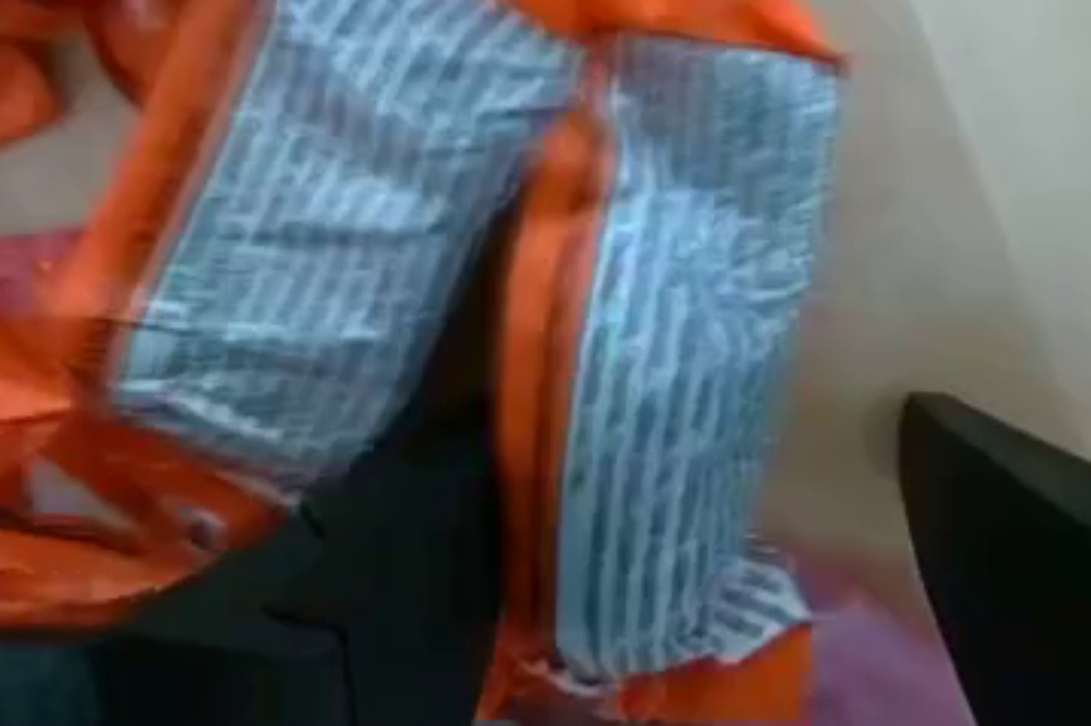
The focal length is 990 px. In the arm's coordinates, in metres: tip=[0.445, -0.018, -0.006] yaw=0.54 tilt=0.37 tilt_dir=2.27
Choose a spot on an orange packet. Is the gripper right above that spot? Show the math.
Orange packet: at (618, 274)
Going straight down, the gripper lands at: (719, 420)
Error right in the image ≈ -0.010 m
Error up in the image ≈ 0.016 m
Image right, in the arm's axes = (cos(yaw), sin(yaw)) = (cos(0.54), sin(0.54)) = (0.858, 0.514)
Image up, in the arm's axes = (-sin(yaw), cos(yaw)) = (-0.514, 0.858)
Move = error right × image right + error up × image up = -0.010 × (0.858, 0.514) + 0.016 × (-0.514, 0.858) = (-0.017, 0.009) m
New position = tip + move = (0.445, -0.018) + (-0.017, 0.009) = (0.428, -0.009) m
Length of the move = √((-0.017)² + 0.009²) = 0.019 m
Lined up (within 0.02 m)? 0.019 < 0.02, so yes
